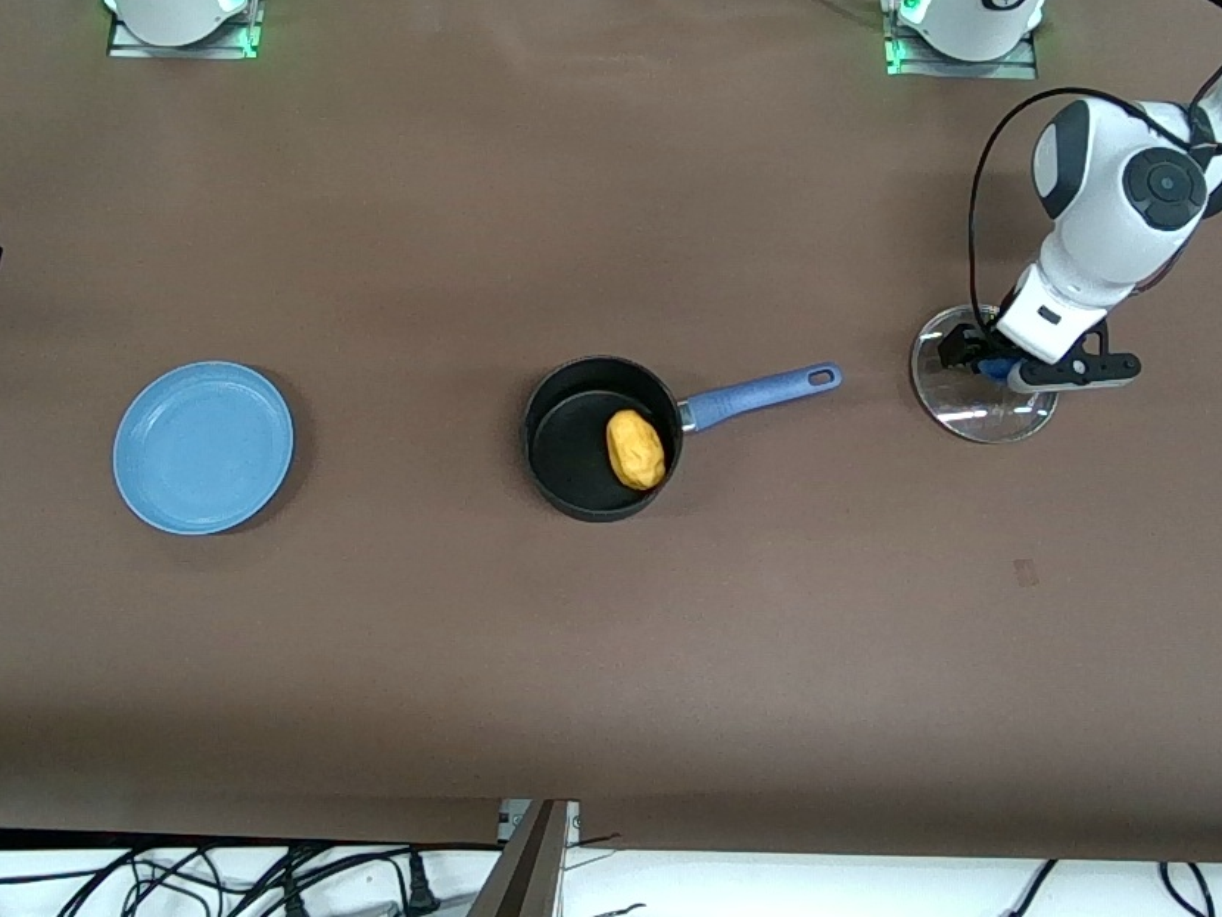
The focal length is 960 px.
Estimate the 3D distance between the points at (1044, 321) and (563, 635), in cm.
56.5
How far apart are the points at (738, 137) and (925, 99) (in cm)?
24.9
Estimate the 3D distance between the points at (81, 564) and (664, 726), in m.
0.650
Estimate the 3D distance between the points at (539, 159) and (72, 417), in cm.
62.9
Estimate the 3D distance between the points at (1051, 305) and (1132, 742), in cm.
47.3
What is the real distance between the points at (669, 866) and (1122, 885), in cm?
44.9
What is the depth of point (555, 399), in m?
1.094
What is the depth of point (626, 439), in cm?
102.6
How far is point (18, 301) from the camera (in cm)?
114.3
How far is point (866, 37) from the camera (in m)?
1.262
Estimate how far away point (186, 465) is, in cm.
107.2
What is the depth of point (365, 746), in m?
0.983
